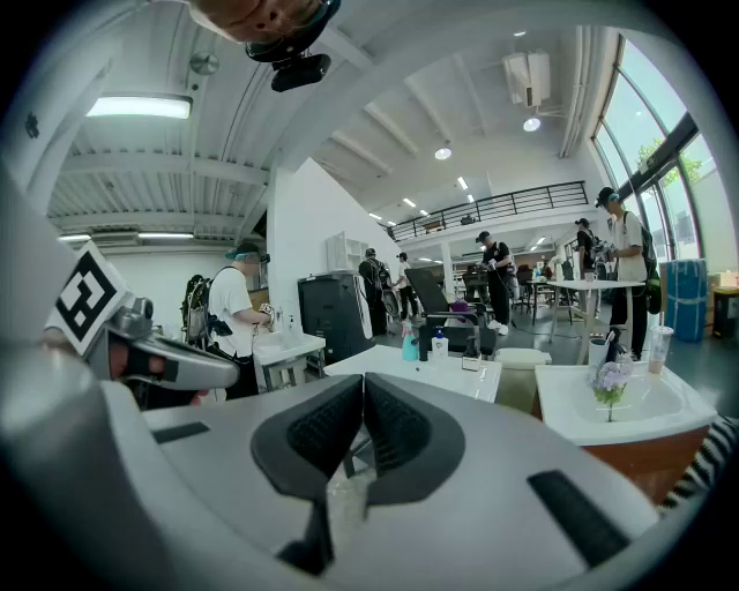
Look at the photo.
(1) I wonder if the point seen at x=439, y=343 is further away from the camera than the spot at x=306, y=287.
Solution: Nope
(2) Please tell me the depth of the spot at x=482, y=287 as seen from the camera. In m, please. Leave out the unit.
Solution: 3.13
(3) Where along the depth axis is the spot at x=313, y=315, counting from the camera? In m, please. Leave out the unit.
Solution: 1.79
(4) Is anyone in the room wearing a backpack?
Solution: Yes, the person in the white shirt on the left is wearing a backpack.
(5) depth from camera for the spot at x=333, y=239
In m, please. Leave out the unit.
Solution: 3.16
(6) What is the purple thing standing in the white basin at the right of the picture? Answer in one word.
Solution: Flower
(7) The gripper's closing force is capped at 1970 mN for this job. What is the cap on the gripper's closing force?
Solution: The closing force is capped at 1970 mN.
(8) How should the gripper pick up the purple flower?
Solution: Grip it lightly by the stem and lift it slowly so the petals aren't crushed.
